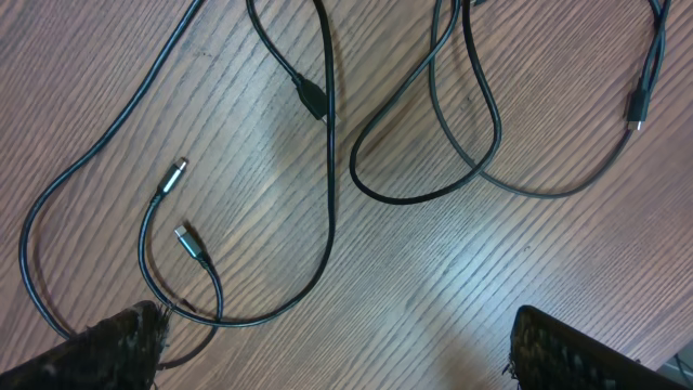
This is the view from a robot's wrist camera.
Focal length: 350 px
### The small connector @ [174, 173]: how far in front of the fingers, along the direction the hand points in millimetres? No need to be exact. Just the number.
182

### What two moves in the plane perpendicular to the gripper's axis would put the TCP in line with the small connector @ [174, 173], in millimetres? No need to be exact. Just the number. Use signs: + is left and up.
(133, -28)

